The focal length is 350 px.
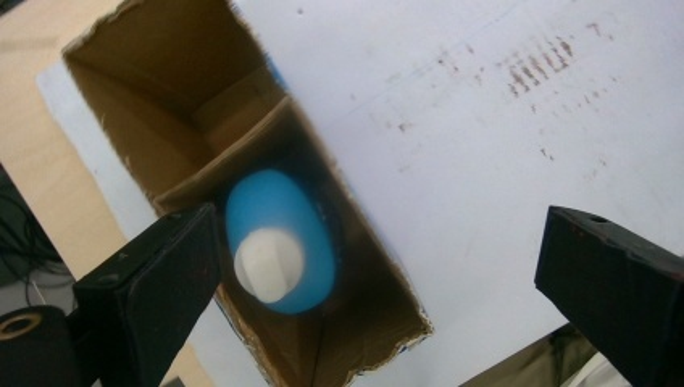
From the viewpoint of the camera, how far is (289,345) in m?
0.230

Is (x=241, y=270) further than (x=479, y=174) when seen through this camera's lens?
No

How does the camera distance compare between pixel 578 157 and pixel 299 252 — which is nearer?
pixel 299 252

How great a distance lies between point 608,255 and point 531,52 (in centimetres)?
34.6

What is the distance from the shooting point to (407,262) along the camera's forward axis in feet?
1.162

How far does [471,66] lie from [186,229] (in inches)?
13.64

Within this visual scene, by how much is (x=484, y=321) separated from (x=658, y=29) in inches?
13.40

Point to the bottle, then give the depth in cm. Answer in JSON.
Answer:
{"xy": [278, 241], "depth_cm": 15.7}

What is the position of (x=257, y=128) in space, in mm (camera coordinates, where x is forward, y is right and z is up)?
(195, -47, 37)

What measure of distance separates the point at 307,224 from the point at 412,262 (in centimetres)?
20.1

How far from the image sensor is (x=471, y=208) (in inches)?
13.86

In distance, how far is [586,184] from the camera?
0.350m

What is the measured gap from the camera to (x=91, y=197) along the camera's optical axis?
1.242 ft

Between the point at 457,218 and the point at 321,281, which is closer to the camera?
the point at 321,281

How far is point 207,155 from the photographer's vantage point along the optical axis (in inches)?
12.73

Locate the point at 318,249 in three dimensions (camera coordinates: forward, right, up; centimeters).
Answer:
(18.3, -1.2, -2.8)

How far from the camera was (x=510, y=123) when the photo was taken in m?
0.351

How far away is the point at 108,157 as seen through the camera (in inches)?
14.59
